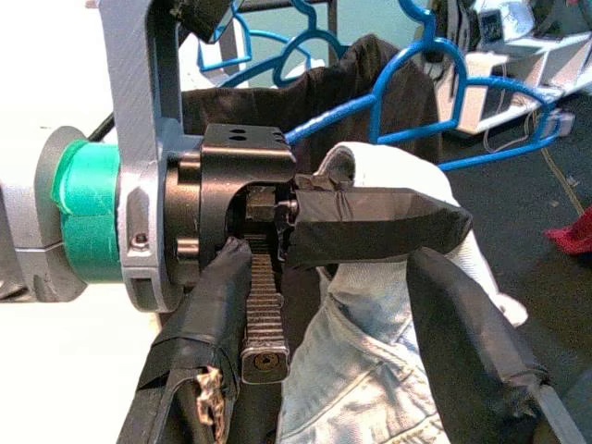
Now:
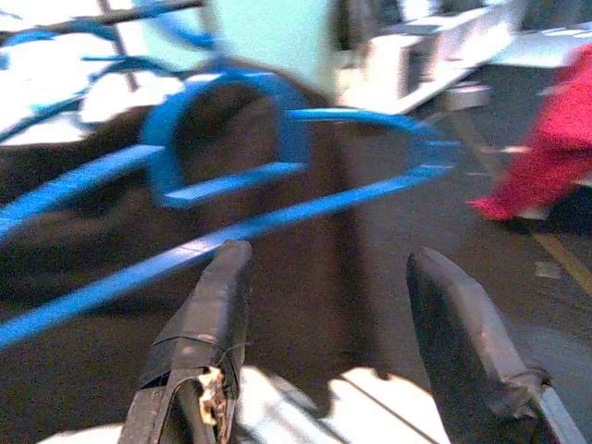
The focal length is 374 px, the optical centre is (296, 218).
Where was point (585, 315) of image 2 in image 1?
out of view
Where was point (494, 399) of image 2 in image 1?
on the gripper
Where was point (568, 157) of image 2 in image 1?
out of view
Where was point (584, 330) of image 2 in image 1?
out of view
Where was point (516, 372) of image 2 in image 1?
on the gripper
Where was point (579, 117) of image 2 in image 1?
out of view
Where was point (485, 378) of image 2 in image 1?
on the gripper
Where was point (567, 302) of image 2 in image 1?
out of view
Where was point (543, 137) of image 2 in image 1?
out of view
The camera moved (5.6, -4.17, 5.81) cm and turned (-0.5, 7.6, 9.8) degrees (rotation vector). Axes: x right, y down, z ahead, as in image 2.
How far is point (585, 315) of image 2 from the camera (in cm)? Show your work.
Same point in image 1: out of view, so can't triangulate
Depth by eye ~ 92.8 cm
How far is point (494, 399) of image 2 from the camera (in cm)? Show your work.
Same point in image 1: it moves with the camera, so can't triangulate
Depth by eye ~ 6.3 cm
